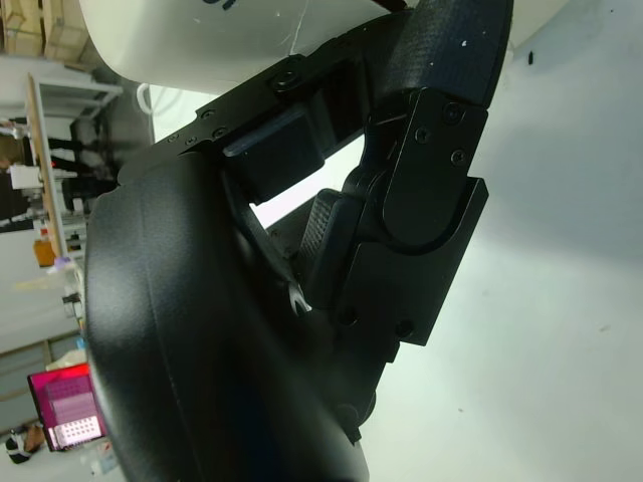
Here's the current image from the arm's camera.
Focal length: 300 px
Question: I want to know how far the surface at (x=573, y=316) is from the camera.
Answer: 0.140m

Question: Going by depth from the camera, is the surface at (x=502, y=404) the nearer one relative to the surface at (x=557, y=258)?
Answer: no

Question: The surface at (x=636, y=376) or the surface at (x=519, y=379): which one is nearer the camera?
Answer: the surface at (x=636, y=376)

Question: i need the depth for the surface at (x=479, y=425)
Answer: 0.176m

